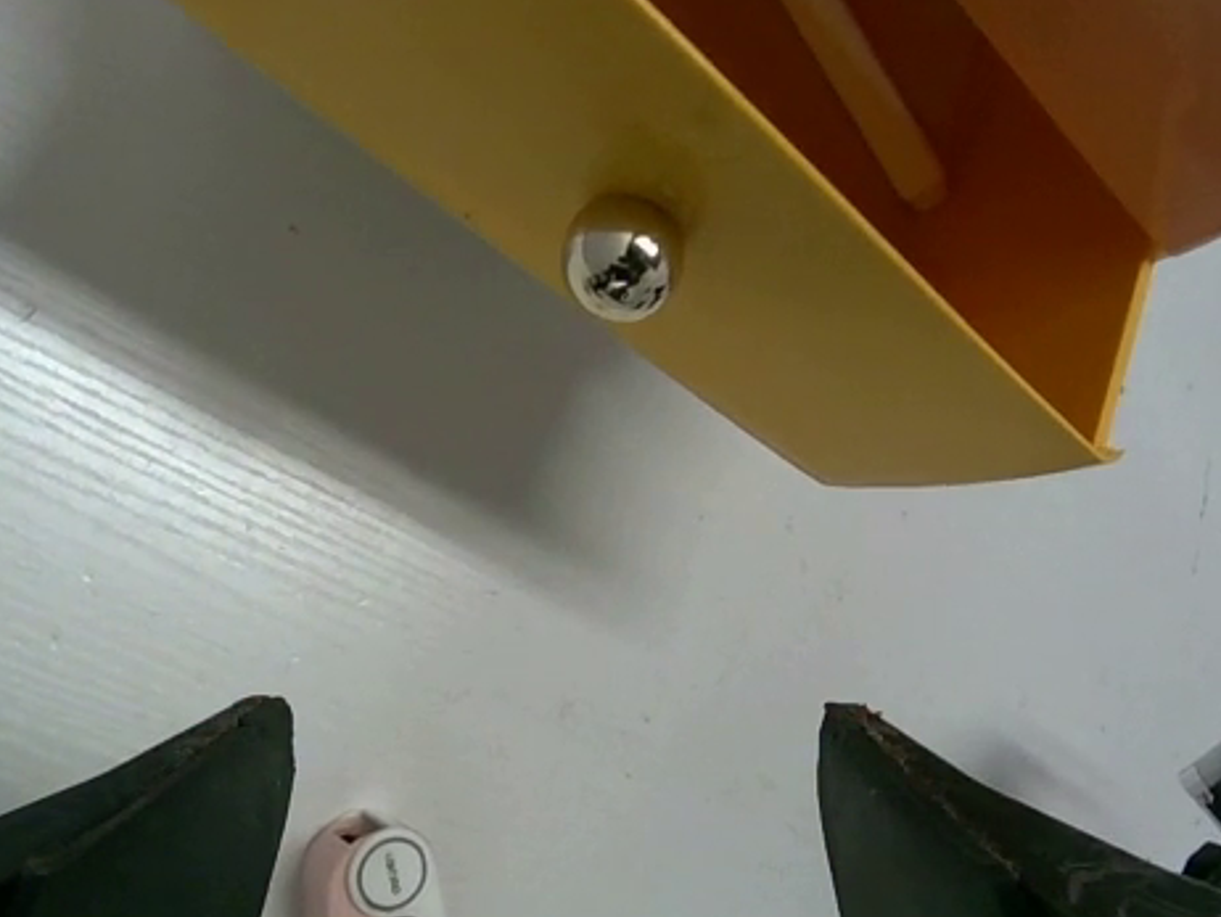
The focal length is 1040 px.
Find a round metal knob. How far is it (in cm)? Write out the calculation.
Location: (622, 241)
Edge pixels: (608, 317), (635, 199)
Apparent size = √((635 − 608)² + (317 − 199)²) = 121 px
Physical size ≈ 2.1 cm
Depth = focal length × physical size / apparent size = 1040 × 2.1 / 121 = 18.0 cm
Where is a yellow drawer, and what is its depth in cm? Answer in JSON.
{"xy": [891, 344], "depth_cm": 20.3}
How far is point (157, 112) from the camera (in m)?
0.275
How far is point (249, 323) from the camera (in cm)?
29.1
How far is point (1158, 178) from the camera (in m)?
0.209
